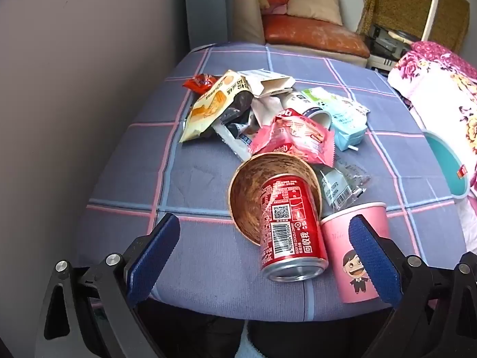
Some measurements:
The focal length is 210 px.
[request] If the camera pans right, does the pink paper cup leave the frame later or earlier than whatever is at the centre right now?
[reply] Later.
[request] If an editor dragged the two together until they overlapped, respecting occlusion by depth, which of the pink wrapper or the pink paper cup would get covered?
[reply] The pink wrapper.
[request] Suppose the arm on whichever side of the frame is closer handles the blue checked cloth seen at column 153, row 175. Is that the left-side arm?
[reply] Yes.
[request] Where would you grab the pink paper cup, its left or right side, to pull it out toward the nearest side edge of the image?
[reply] Right.
[request] Of the statements the pink paper cup is nearer or the pink wrapper is nearer, regarding closeness to the lens, which one holds?
[reply] The pink paper cup is nearer.
